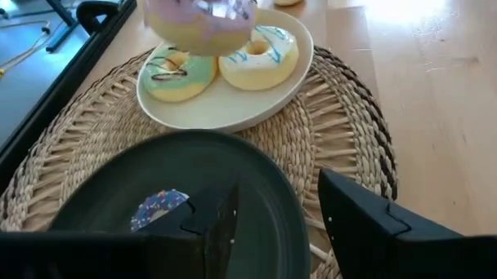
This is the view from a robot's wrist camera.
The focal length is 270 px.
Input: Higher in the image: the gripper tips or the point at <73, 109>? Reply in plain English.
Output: In the image, the point at <73, 109> appears higher than the gripper tips.
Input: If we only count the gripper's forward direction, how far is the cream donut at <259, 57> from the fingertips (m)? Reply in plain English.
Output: Along the gripper's pointing direction, the cream donut at <259, 57> lies ahead of the fingertips by 0.168 m.
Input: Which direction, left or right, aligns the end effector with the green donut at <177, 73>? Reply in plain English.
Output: Aligning the TCP with the green donut at <177, 73> requires a shift to the left.
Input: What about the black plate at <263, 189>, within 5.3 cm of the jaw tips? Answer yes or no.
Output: No.
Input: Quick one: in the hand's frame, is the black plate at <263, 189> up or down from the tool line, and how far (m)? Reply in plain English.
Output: In gripper coordinates, the vertical correction needed to align with the black plate at <263, 189> is 0.051 m down.
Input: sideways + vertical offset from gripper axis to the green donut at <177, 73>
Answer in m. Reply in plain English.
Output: Aligning the claw with the green donut at <177, 73> in the end effector's frame takes 0.092 m left and 0.022 m up.
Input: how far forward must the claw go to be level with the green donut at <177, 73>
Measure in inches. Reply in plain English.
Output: Moving straight along its axis, the tool tip reaches the level of the green donut at <177, 73> after 7.0 in.
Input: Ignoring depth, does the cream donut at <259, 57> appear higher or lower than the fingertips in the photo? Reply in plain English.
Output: In the photo, the cream donut at <259, 57> appears higher than the fingertips.
